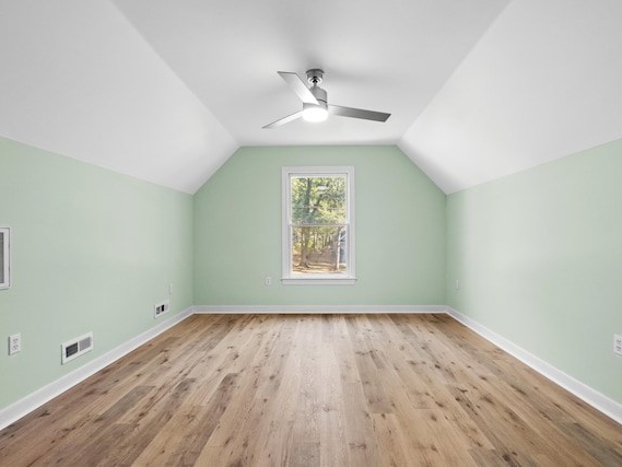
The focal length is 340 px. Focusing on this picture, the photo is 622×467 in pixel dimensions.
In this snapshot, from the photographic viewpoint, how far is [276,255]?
507 cm

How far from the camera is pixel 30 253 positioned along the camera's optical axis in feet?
7.65

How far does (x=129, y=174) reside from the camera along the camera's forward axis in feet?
11.5

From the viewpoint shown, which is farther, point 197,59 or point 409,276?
point 409,276

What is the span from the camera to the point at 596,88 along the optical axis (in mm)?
1916

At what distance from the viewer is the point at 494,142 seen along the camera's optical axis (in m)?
3.08

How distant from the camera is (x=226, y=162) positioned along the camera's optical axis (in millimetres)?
5088

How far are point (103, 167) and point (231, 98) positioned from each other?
4.28ft

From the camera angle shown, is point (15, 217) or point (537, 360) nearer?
point (15, 217)

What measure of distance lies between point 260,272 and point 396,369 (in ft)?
8.74

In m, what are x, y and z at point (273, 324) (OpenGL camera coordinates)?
(-0.48, -1.17, -4.44)

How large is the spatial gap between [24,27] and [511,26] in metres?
2.61

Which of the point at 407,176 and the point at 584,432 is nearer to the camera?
the point at 584,432

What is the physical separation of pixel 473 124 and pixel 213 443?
10.5 ft

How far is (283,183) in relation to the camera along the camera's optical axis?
505 cm

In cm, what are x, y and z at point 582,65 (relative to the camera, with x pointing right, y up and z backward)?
(153, 95, -188)

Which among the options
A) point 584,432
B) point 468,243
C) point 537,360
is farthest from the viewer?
point 468,243

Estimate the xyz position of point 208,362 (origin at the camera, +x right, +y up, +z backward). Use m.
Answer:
(-0.93, -1.17, -3.14)

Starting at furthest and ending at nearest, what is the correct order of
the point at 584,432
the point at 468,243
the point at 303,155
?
1. the point at 303,155
2. the point at 468,243
3. the point at 584,432

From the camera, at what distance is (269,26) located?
85.4 inches

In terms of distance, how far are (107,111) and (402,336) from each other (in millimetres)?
3529

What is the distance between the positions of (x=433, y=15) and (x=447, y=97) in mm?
1141

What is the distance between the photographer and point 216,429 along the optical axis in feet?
6.74
